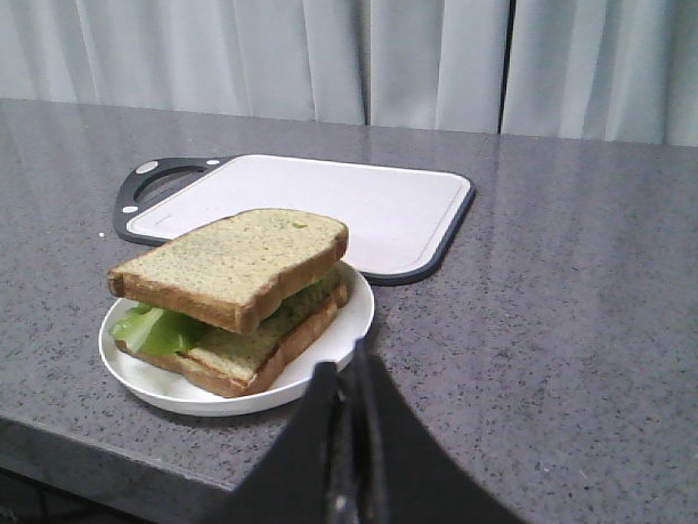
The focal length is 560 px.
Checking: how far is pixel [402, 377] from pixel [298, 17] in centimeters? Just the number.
63.4
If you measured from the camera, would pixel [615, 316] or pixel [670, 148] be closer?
pixel [615, 316]
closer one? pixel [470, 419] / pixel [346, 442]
pixel [346, 442]
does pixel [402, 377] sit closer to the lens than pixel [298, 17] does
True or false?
True
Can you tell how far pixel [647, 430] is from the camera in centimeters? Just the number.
31.2
